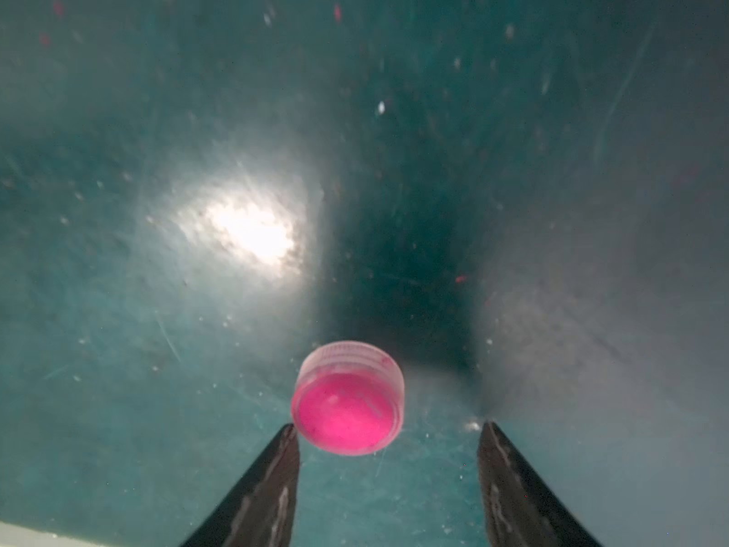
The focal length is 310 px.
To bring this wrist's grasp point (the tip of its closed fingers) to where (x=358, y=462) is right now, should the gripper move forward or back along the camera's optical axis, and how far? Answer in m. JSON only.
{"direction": "forward", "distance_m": 0.023}

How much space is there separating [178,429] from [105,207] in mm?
78

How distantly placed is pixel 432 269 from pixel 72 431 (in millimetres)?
144

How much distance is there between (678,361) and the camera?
0.087 metres

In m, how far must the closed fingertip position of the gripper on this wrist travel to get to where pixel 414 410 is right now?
0.015

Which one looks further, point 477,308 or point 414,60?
point 477,308

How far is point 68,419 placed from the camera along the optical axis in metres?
0.118

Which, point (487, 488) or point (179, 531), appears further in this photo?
point (179, 531)

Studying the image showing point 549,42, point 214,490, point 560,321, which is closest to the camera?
point 549,42

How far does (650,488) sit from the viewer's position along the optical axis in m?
0.114

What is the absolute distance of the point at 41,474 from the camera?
135mm

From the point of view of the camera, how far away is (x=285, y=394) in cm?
10.5

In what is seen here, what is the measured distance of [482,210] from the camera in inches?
2.87

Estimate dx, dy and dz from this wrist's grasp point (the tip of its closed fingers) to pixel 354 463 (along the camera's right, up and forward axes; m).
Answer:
(-0.010, -0.019, 0.023)

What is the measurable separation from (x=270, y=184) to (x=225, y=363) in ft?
0.190

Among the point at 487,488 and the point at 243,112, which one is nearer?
the point at 243,112

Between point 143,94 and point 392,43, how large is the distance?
0.054 meters

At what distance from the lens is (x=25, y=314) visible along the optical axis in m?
0.098

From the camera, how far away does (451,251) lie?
7.8 cm

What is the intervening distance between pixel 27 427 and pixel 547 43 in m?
0.197

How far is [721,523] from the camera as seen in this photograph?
120 millimetres

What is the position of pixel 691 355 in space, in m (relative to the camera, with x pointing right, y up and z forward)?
(0.098, -0.023, 0.086)

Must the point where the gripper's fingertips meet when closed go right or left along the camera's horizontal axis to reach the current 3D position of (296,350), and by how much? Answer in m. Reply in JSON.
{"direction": "left", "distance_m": 0.027}

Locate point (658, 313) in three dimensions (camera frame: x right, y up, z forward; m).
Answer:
(0.082, -0.011, 0.081)

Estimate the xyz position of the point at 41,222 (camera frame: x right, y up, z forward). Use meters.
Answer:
(-0.083, 0.012, 0.084)

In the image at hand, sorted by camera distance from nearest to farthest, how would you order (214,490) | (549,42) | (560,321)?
(549,42), (560,321), (214,490)

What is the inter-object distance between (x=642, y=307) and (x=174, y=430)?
6.21 inches
